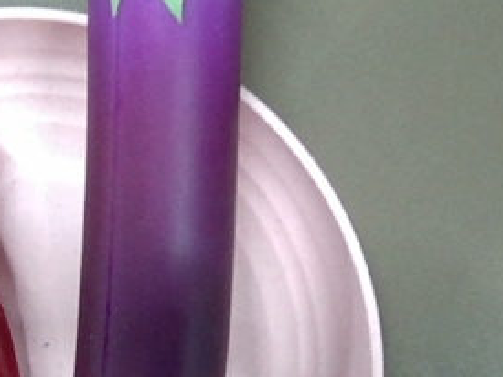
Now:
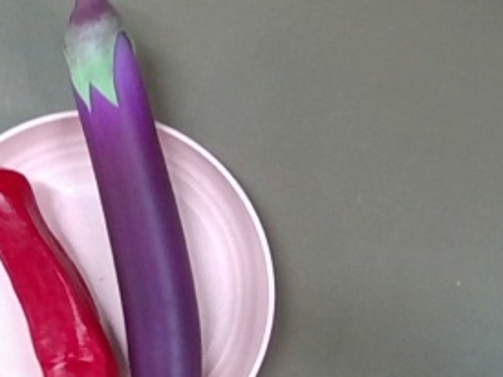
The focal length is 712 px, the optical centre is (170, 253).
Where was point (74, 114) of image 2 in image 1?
[80, 18]
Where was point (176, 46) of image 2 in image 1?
out of view
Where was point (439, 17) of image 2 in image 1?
out of view
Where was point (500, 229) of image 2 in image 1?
out of view
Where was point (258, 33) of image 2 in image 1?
out of view
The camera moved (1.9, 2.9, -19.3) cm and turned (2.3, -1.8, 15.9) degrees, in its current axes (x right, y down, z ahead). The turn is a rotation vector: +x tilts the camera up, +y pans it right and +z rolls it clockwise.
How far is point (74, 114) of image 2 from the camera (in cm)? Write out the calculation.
Same point in image 1: (80, 18)
Lens distortion: small
Without the rotation = (80, 18) rotated by (-2.3, 1.8, -15.9) degrees = (47, 80)
Shift in y = 80 - 114 = -34 px
Pixels from centre = 80 - 253 = -173 px
Depth = (focal length * move down - pixels from centre * move ahead) / shift = (712 * 2.9 - (-173) * (-19.3)) / (-34) = (2064.8 - 3338.9) / (-34) = -1274.1 / (-34) = 37.5 cm
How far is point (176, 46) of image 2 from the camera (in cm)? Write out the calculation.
Same point in image 1: out of view, so can't triangulate
Estimated depth: about 40.7 cm
